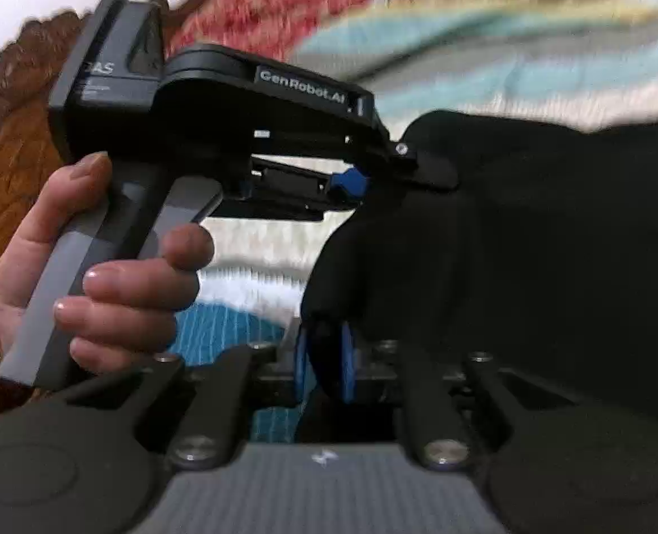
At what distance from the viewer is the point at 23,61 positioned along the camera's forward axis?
765 mm

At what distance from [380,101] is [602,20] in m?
0.349

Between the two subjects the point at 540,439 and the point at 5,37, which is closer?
the point at 540,439

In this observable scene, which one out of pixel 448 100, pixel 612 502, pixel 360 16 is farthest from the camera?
pixel 360 16

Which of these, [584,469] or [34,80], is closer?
[584,469]

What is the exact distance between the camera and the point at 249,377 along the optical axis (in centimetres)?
8.3

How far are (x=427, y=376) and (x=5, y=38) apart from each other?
1271 millimetres

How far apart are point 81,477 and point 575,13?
62.8 cm

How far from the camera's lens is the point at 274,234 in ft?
1.454

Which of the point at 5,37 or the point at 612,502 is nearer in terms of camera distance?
the point at 612,502

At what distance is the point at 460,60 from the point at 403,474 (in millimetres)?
598

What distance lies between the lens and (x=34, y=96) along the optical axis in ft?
2.630

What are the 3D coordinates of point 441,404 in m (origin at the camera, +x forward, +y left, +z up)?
(0.070, -0.020, -0.025)

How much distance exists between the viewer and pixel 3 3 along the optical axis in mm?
713

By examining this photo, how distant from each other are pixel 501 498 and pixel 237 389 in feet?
0.159

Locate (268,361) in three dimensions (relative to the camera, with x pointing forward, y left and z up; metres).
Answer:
(0.095, 0.014, -0.022)

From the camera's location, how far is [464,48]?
546 millimetres

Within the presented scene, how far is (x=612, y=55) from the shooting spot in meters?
0.344

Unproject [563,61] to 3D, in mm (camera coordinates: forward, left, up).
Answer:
(390, -274, 229)

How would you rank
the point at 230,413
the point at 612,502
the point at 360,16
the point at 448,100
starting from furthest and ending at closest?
the point at 360,16 > the point at 448,100 > the point at 230,413 > the point at 612,502

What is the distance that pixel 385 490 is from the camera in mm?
52

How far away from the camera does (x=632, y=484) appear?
4.3 centimetres

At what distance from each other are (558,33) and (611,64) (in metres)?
0.135
